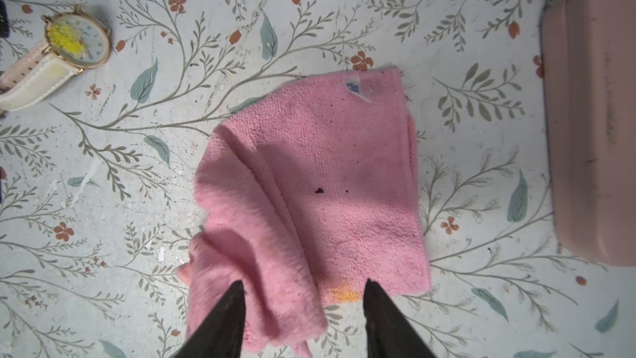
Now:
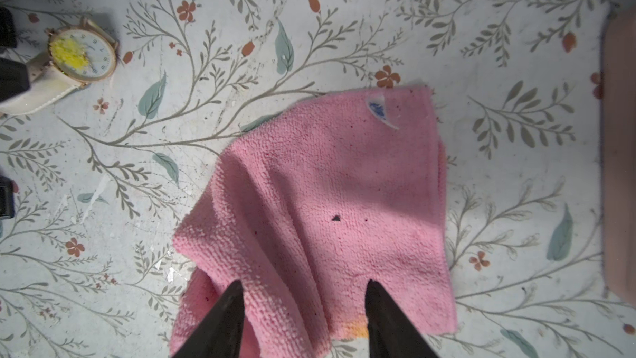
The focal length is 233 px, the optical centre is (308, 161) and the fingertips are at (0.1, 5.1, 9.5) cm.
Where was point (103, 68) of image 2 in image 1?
[98, 54]
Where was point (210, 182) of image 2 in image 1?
[200, 159]
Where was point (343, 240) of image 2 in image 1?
[326, 211]
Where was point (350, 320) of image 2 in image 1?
[334, 284]
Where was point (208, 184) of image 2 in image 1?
[199, 162]
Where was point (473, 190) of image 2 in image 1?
[441, 160]
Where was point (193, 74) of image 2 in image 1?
[184, 61]
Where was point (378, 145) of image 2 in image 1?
[355, 120]
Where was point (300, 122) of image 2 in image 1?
[285, 101]
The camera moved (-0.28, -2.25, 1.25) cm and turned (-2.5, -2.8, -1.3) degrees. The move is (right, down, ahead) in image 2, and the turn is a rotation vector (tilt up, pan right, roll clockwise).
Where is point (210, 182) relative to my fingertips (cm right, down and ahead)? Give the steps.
Match in image 1: (200, 159)
Lens distortion: small
With the camera's turn undone = (200, 159) rotated by (2.5, 2.8, 1.3) degrees = (214, 147)
Parallax in y = 147 − 182 = -35 px
Pixels from centre = 147 − 161 = -14 px
Depth = (focal length × move down − pixels from centre × move ahead) ÷ parallax = (233 × (-2.25) − (-14) × 1.25) ÷ (-35) = (-524.25 − (-17.5)) ÷ (-35) = -506.75 ÷ (-35) = 14.5 cm
Right of the camera = (x − centre x) × depth ÷ focal length = (210 − 308) × 14.5 ÷ 233 = -6.1 cm
Down from the camera = (y − centre y) × depth ÷ focal length = (182 − 161) × 14.5 ÷ 233 = 1.3 cm
From the fingertips = (right, down, depth) − fingertips = (-6.1, 1.3, 14.5) − (0.1, 5.1, 9.5) = (-6.2, -3.8, 5.0) cm
Would the fingertips close on that exact spot? no
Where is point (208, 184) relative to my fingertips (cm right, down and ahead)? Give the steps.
Match in image 1: (199, 162)
Lens distortion: small
With the camera's turn undone = (199, 162) rotated by (2.5, 2.8, 1.3) degrees = (213, 150)
Parallax in y = 150 − 184 = -34 px
Pixels from centre = 150 − 161 = -11 px
Depth = (focal length × move down − pixels from centre × move ahead) ÷ parallax = (233 × (-2.25) − (-11) × 1.25) ÷ (-34) = (-524.25 − (-13.75)) ÷ (-34) = -510.5 ÷ (-34) = 15.0 cm
Right of the camera = (x − centre x) × depth ÷ focal length = (208 − 308) × 15.0 ÷ 233 = -6.4 cm
Down from the camera = (y − centre y) × depth ÷ focal length = (184 − 161) × 15.0 ÷ 233 = 1.5 cm
From the fingertips = (right, down, depth) − fingertips = (-6.4, 1.5, 15.0) − (0.1, 5.1, 9.5) = (-6.5, -3.6, 5.5) cm
Would the fingertips close on that exact spot? no
